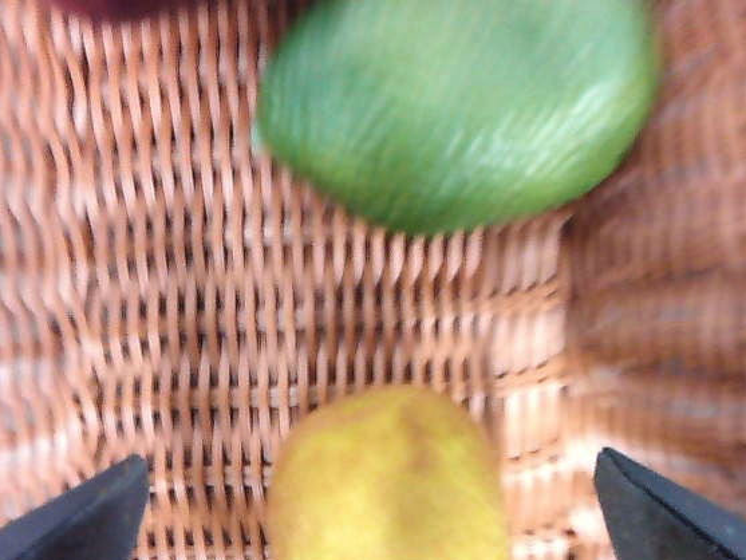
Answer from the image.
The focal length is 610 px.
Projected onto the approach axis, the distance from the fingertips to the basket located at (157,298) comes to 5 centimeters.
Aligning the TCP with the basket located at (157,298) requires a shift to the left.
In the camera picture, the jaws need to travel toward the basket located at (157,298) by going up.
